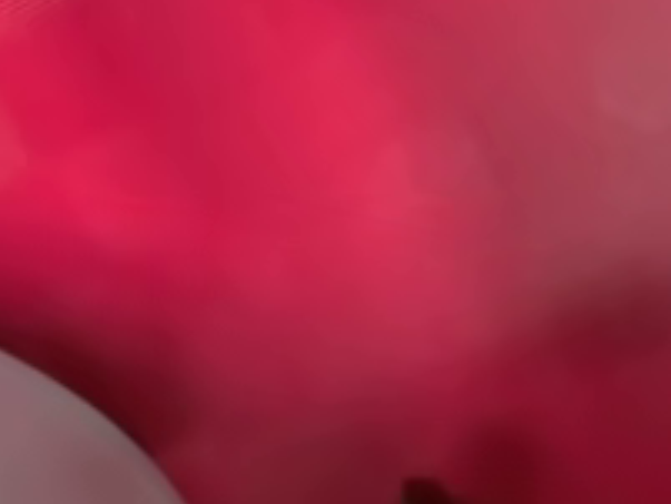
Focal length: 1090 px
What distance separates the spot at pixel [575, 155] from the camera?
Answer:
4.4 in
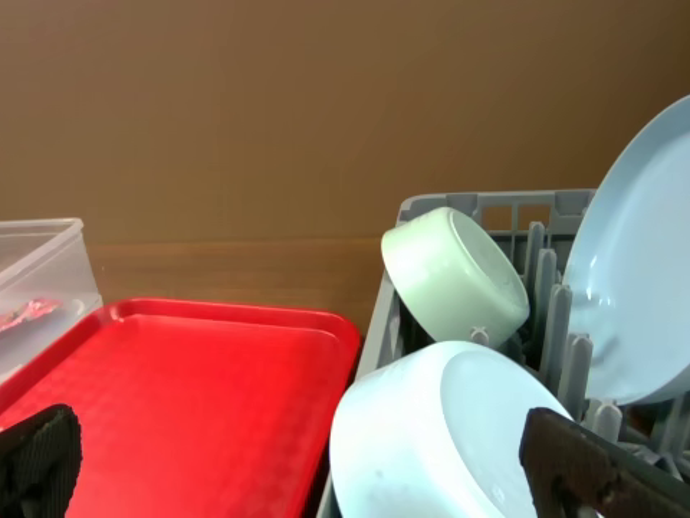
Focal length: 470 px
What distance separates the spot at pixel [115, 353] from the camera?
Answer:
17.1 in
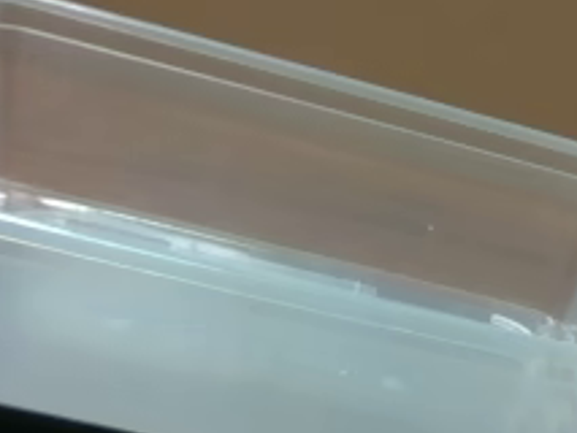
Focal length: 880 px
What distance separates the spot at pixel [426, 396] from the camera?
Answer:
11.0 in
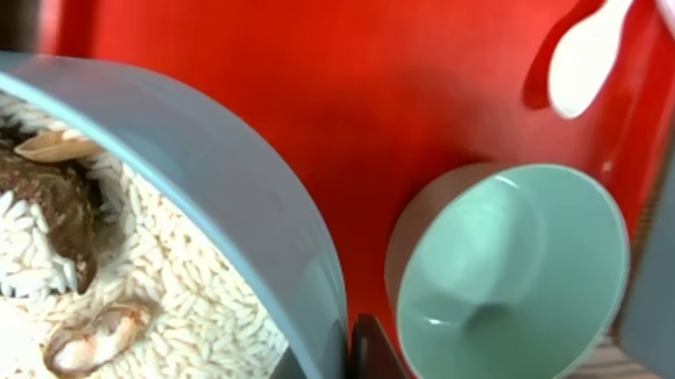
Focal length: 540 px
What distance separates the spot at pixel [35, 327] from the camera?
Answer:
4.5 in
